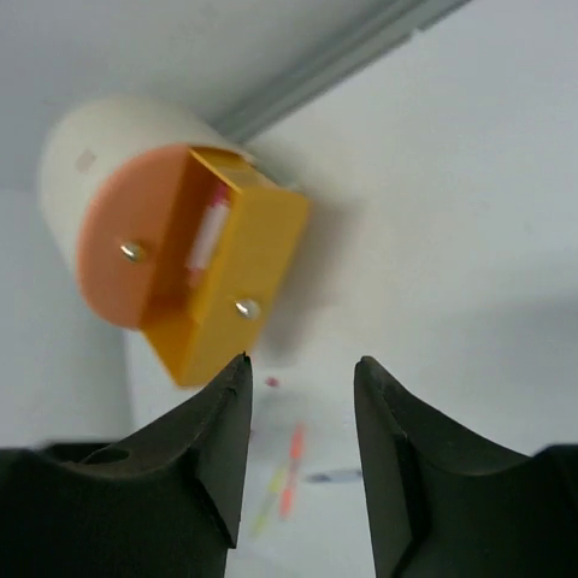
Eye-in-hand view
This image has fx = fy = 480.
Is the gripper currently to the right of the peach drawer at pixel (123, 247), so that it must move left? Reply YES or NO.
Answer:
YES
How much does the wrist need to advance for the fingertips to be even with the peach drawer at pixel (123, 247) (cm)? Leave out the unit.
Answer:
25.5
